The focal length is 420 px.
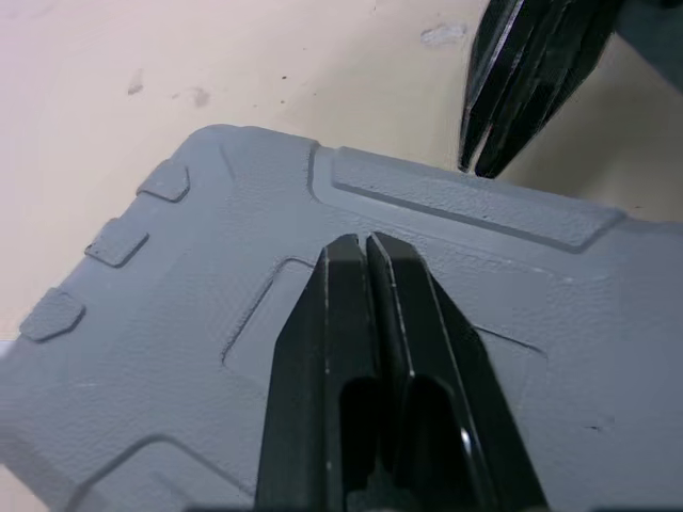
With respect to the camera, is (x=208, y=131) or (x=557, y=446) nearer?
(x=557, y=446)

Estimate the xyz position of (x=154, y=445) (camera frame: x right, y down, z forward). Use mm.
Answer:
(-39, 39, 85)

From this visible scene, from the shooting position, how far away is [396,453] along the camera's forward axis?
0.063m

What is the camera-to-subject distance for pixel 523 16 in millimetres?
105

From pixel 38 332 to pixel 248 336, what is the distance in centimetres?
5.4

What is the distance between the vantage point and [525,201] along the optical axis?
104 millimetres

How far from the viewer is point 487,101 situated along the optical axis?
0.115 meters

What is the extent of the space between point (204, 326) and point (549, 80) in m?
0.108

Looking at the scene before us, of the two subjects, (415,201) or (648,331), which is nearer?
(648,331)

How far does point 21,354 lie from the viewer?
99mm

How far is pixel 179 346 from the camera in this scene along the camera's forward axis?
3.86 inches

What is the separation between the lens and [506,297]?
0.090 metres

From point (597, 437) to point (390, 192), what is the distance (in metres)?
0.073

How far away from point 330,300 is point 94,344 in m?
0.070

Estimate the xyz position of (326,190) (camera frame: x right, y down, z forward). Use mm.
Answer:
(-5, -19, 122)

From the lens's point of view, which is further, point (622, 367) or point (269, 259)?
point (269, 259)

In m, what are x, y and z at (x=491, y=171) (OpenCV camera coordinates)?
(0.044, -0.025, 0.124)

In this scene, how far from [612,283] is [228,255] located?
0.092m

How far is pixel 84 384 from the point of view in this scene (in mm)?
97

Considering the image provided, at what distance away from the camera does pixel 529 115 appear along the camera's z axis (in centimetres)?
11.4

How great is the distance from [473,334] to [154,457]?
6.7 centimetres
